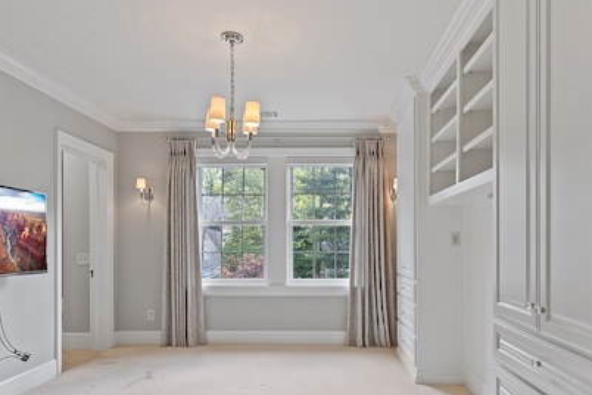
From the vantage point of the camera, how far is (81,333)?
211 inches

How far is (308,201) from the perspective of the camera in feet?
18.0

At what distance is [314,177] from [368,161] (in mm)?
679

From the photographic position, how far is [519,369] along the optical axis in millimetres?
1758

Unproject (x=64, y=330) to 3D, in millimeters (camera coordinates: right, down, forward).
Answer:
(-2746, 1589, 5437)

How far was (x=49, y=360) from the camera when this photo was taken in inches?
157

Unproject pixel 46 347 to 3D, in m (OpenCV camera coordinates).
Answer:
(-2.16, 1.30, 3.96)

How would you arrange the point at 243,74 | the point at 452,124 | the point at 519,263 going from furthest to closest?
the point at 243,74 > the point at 452,124 > the point at 519,263

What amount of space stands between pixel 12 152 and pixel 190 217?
1972 mm

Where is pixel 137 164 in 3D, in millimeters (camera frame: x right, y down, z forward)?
(-1830, -366, 5474)

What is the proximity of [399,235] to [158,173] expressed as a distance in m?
2.84

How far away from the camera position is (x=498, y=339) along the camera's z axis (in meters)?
1.97

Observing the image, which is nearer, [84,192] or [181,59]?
[181,59]

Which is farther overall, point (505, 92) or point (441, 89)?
point (441, 89)

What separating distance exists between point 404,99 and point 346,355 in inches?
102

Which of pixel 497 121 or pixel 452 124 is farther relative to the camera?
pixel 452 124

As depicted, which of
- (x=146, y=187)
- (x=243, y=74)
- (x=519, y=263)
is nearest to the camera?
(x=519, y=263)

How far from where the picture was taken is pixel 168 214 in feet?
17.4

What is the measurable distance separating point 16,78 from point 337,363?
12.0 ft

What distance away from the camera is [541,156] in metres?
1.62

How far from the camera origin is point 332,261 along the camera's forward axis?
214 inches

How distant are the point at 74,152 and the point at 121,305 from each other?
6.04 ft

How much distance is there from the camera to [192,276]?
5.19 m
